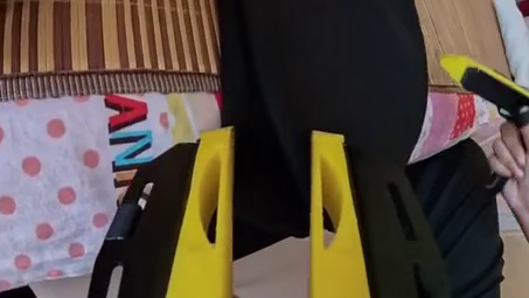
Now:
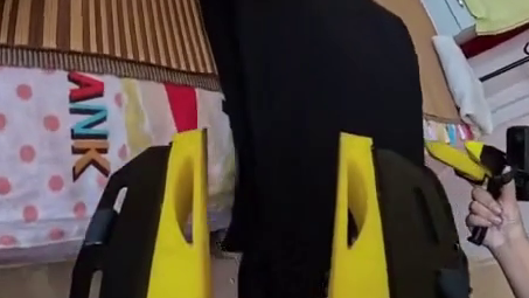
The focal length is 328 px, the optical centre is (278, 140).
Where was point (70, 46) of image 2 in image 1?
[105, 63]
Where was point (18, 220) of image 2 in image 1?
[63, 257]
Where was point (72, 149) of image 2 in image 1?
[115, 182]
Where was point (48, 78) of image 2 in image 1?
[82, 107]
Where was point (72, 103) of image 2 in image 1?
[113, 132]
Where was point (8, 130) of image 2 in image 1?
[44, 174]
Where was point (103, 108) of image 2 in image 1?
[147, 132]
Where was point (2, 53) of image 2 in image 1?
[25, 83]
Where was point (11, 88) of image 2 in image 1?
[40, 125]
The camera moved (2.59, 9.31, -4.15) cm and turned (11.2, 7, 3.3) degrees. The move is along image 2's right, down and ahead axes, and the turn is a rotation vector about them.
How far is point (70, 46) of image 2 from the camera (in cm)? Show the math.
In image 1: (105, 63)
Lens distortion: too large to triangulate
Depth: about 30.4 cm
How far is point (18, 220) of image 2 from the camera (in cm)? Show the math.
In image 1: (63, 257)
Lens distortion: too large to triangulate
Depth: about 25.0 cm
